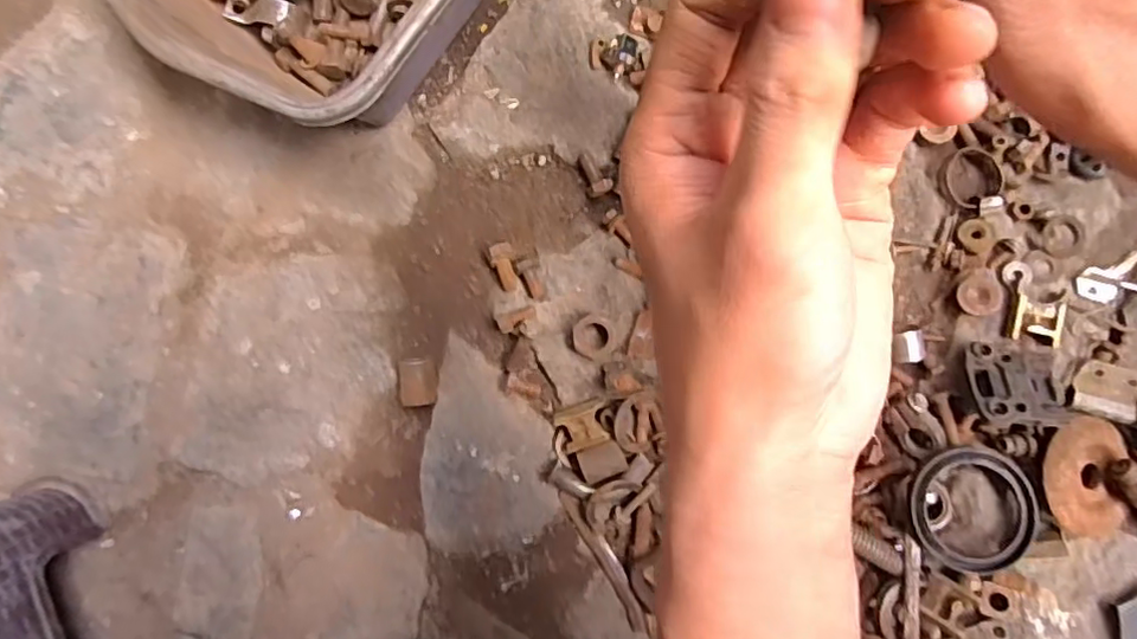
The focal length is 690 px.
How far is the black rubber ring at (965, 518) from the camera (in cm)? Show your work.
Endpoints: (907, 511), (1040, 511)
Actual span ≈ 8.3 cm
Span in pixels = 1040 - 907 = 133 px
Depth = focal length × actual span / span in pixels = 690 × 8.3 / 133 = 43.1 cm
